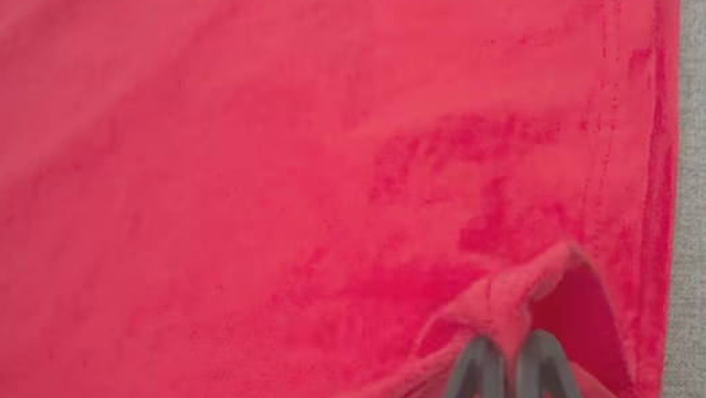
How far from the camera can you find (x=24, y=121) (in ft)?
0.856

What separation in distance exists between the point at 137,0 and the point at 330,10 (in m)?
0.072

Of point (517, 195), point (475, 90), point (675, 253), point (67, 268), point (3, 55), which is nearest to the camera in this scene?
point (675, 253)

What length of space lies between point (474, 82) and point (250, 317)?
0.097m

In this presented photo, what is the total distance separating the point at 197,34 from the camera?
0.252 m

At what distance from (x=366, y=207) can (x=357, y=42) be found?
0.060 m

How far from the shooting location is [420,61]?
0.220 m

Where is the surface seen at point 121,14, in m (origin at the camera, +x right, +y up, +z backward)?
(-0.076, 0.062, -0.268)

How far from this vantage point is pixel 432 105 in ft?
0.683

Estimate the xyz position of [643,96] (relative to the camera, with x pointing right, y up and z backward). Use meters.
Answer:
(0.083, 0.032, -0.185)

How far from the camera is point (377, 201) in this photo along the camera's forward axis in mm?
201

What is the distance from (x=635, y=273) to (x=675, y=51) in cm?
7.3

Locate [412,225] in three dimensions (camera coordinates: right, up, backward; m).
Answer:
(0.017, -0.007, -0.193)

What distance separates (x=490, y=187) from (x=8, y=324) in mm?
154

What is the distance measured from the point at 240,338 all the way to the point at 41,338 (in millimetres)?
65

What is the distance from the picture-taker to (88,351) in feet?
0.706

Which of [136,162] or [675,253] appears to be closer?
[675,253]

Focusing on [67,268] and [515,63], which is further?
[67,268]

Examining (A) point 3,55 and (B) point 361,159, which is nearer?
(B) point 361,159

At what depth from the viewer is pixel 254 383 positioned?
191mm

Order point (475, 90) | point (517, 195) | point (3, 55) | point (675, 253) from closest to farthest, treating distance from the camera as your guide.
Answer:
1. point (675, 253)
2. point (517, 195)
3. point (475, 90)
4. point (3, 55)

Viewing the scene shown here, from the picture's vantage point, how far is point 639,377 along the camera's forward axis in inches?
5.92

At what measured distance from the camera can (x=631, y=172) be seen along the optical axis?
0.175 meters
